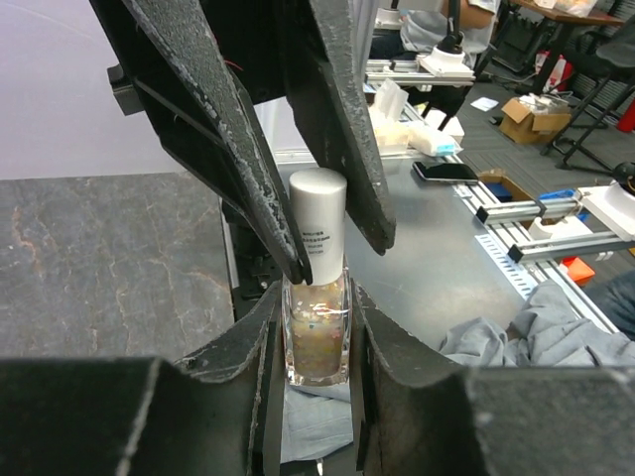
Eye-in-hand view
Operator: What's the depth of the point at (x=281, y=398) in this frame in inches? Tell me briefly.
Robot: 4.4 inches.
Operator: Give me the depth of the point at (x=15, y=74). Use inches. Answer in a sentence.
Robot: It's about 25.0 inches away.
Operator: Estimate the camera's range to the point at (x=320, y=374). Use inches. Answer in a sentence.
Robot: The point at (x=320, y=374) sits about 4.7 inches away.
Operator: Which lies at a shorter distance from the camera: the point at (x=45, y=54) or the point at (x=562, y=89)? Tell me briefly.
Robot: The point at (x=45, y=54), I think.
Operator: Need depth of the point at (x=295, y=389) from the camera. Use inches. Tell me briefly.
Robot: Around 17.5 inches.
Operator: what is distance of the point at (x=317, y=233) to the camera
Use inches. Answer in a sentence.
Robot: The depth is 4.0 inches.
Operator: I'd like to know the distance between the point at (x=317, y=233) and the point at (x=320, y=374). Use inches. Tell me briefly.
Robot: Best guess: 1.9 inches.
